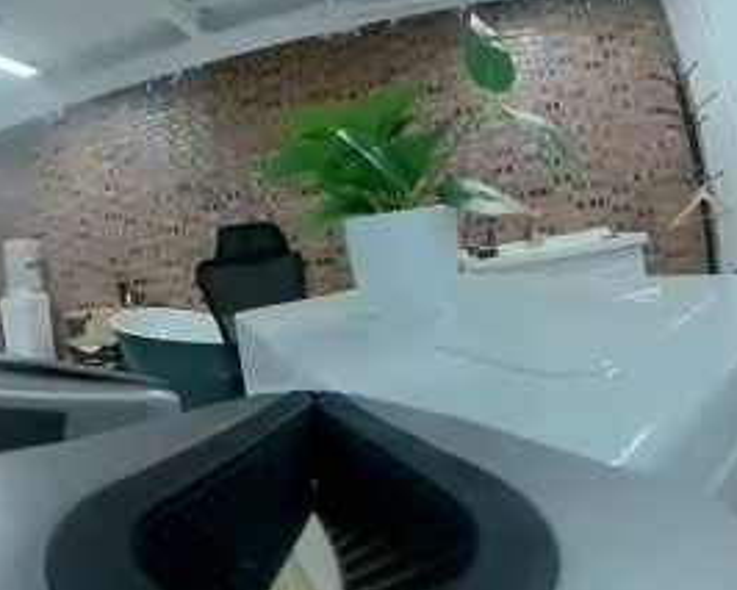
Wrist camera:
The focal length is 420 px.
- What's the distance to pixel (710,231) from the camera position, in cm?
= 224.6
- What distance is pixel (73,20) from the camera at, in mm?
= 2242
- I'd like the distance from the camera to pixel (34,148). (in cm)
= 297.5
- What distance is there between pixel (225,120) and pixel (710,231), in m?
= 3.360
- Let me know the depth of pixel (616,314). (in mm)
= 249
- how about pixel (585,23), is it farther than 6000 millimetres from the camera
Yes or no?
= no
